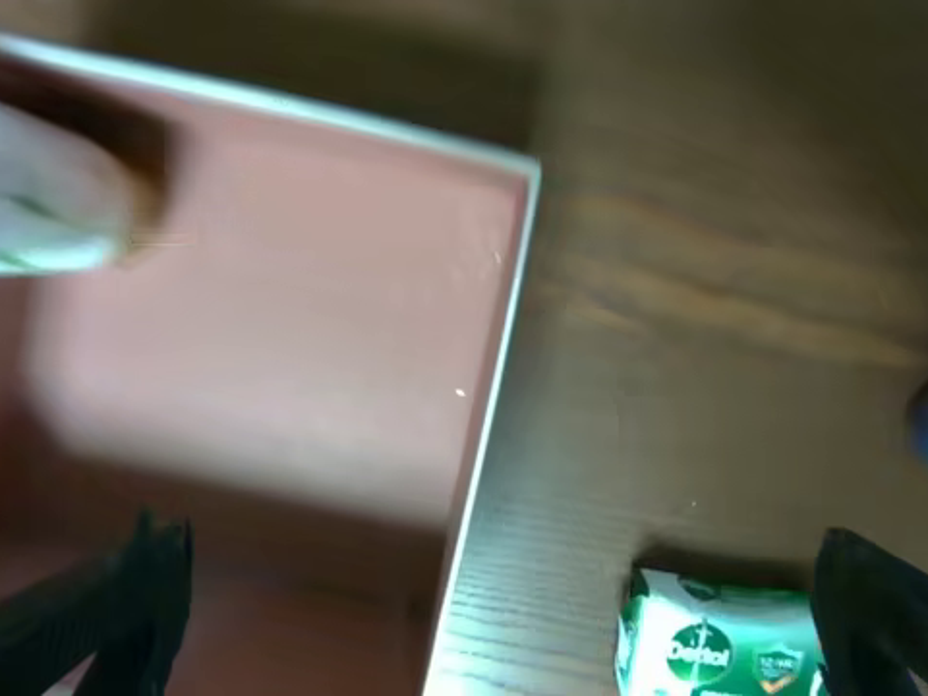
(1) how far is the Pantene tube away from the gripper tips
[centimetres]
Solution: ~17.3 centimetres.
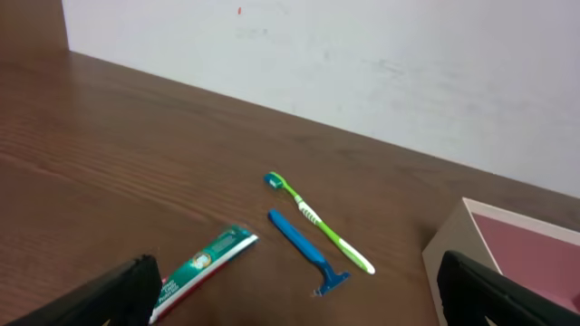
(2) how far is the teal toothpaste tube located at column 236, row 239 away from the gripper tips
[centimetres]
Solution: ~21.3 centimetres.
